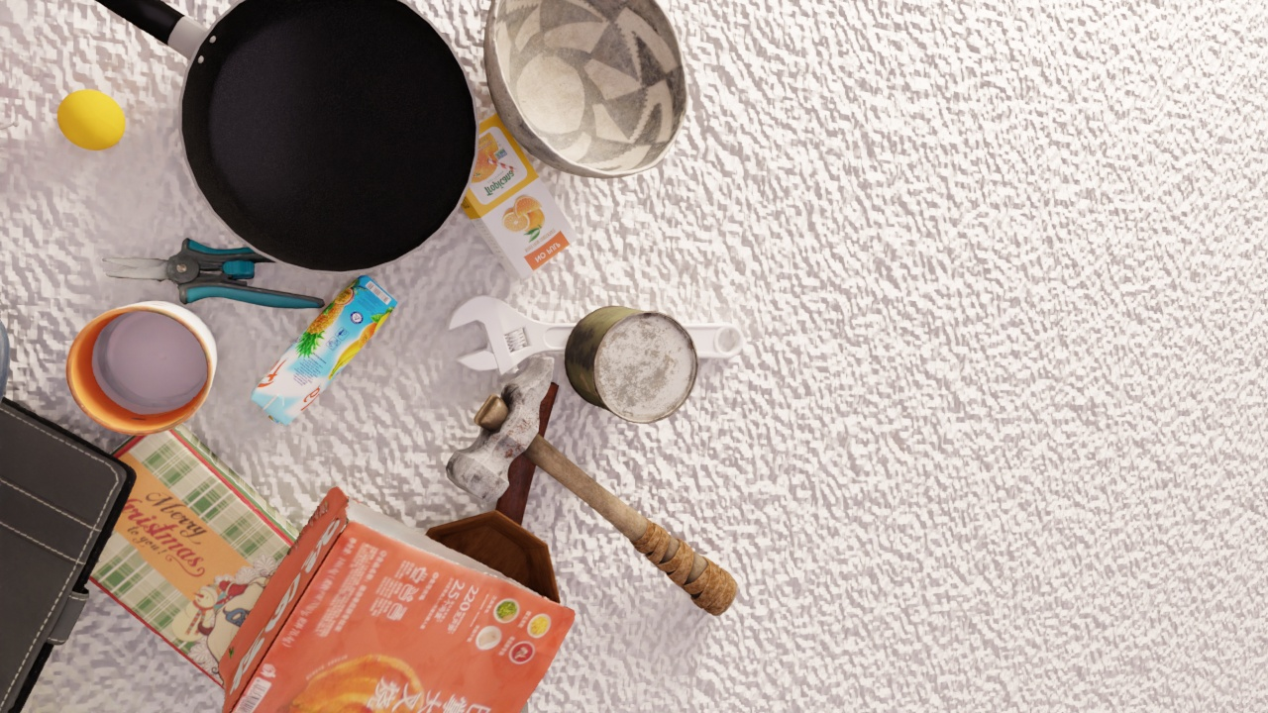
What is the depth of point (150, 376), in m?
0.576
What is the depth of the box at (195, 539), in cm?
67.1
